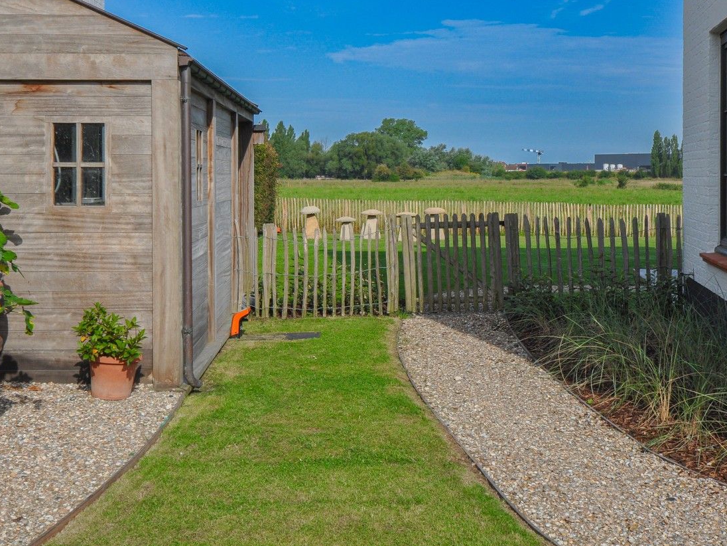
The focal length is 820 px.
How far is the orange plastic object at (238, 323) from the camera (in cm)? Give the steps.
Endpoints: (247, 306), (233, 337)
True size ≈ 41.7 cm
Size in pixels = sqrt((247 - 233)^2 + (337 - 306)^2) = 34 px
Distance from the camera = focal length * true size / size in pixels = 820 * 41.7 / 34 = 1005.7 cm
